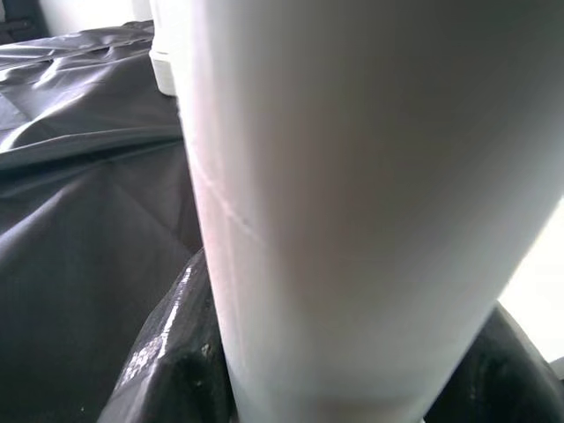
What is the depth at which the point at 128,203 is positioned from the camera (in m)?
0.200

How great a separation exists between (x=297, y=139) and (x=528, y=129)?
28 millimetres

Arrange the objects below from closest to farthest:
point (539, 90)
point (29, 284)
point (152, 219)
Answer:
point (539, 90)
point (29, 284)
point (152, 219)

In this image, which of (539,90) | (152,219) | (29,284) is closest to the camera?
(539,90)

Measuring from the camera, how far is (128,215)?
19.3cm

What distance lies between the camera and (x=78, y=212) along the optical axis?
0.623 feet

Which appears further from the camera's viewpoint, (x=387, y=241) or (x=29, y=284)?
(x=29, y=284)

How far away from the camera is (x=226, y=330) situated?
5.8 cm

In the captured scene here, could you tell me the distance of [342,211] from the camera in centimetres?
4.7

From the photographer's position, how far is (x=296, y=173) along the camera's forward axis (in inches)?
1.79

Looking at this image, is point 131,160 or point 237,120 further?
point 131,160

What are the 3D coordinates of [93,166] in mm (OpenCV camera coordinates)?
(-119, -26, 224)

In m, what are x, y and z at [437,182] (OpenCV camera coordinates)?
(0.020, -0.003, 0.045)

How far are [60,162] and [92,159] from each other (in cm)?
1.9

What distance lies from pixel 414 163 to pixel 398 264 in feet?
0.050

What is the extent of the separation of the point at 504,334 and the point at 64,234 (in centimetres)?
18.7

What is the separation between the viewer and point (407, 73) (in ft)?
0.128

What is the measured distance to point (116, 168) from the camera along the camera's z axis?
224mm

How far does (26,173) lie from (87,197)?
48 millimetres

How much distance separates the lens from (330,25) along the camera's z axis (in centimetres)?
3.7

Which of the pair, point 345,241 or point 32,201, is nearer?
point 345,241

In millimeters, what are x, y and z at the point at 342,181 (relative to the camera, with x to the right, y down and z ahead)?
(8, -3, 45)
